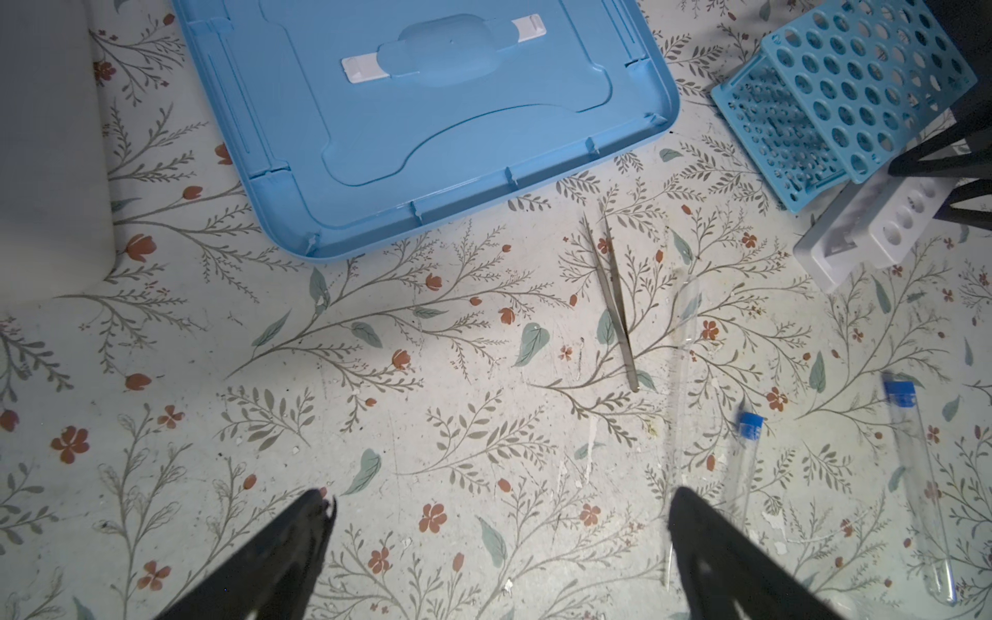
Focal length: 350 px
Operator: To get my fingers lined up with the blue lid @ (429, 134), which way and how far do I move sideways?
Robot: 46 mm left
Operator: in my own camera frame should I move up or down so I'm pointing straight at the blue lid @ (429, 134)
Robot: up
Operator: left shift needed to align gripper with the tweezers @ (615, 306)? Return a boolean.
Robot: false
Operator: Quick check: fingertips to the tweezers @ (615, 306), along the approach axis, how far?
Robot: 169 mm
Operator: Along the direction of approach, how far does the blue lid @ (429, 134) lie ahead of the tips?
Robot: 220 mm
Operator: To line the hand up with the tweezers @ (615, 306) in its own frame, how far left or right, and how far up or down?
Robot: 90 mm right / 25 mm down
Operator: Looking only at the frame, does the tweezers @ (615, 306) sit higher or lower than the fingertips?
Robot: higher
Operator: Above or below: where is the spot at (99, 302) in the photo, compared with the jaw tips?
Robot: above
